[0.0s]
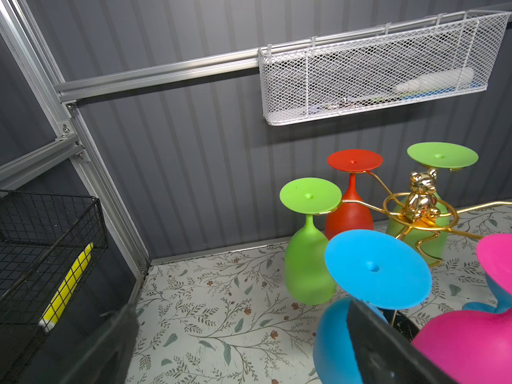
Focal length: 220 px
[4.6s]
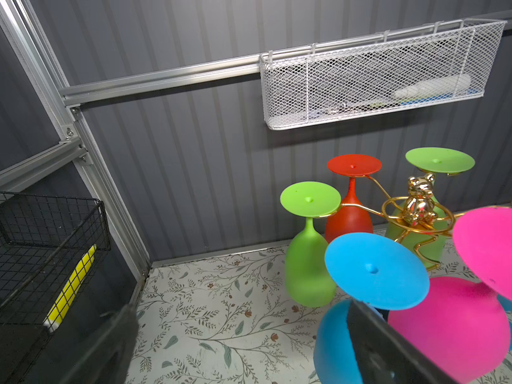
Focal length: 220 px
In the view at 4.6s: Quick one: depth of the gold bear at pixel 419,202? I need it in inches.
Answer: Depth: 9.2 in.
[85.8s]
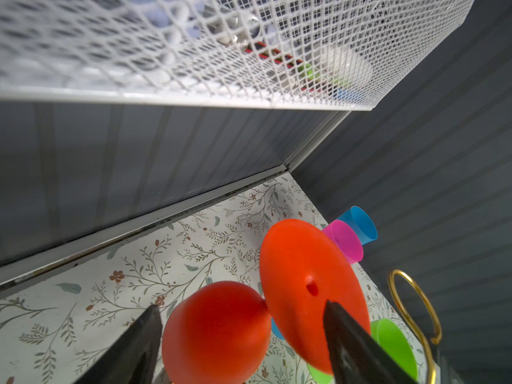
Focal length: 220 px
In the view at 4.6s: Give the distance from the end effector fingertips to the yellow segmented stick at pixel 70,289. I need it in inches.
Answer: roughly 10.6 in
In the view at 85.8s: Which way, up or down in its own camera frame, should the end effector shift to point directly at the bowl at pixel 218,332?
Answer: Down, toward the bowl at pixel 218,332.
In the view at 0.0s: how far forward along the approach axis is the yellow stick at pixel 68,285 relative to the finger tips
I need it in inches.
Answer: I'd say 4.9 in.
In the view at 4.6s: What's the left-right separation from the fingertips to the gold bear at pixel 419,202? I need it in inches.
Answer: 7.7 in right to line up with the gold bear at pixel 419,202.
